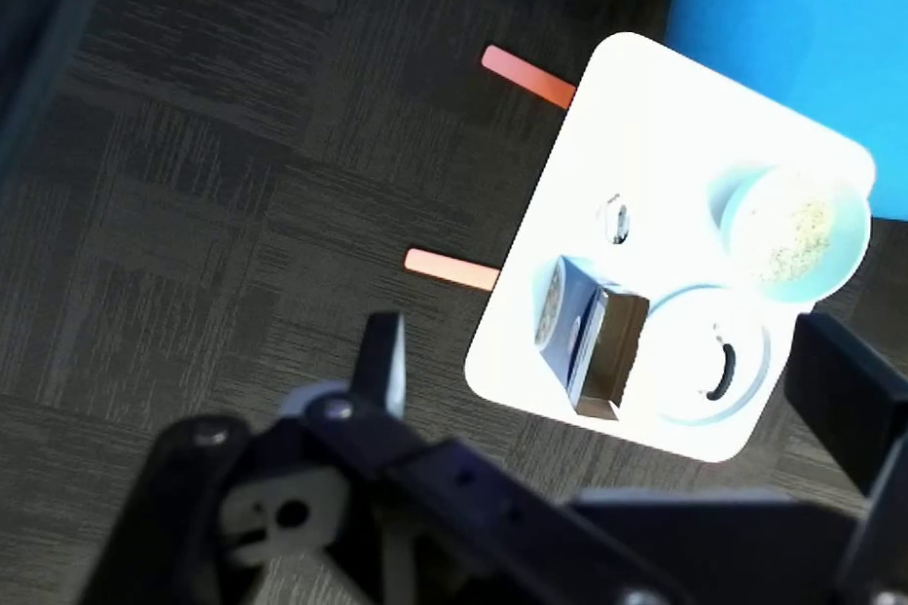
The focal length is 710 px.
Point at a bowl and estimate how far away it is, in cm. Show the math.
Pixel: (848, 244)
Edge pixels: (721, 217), (862, 256)
Apparent size = √((862 − 721)² + (256 − 217)²) = 146 px
Real size ≈ 14.6 cm
Distance from the camera = focal length × real size / apparent size = 710 × 14.6 / 146 = 71.0 cm
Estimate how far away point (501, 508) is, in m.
0.086
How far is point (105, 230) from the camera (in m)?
1.285
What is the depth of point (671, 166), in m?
0.760
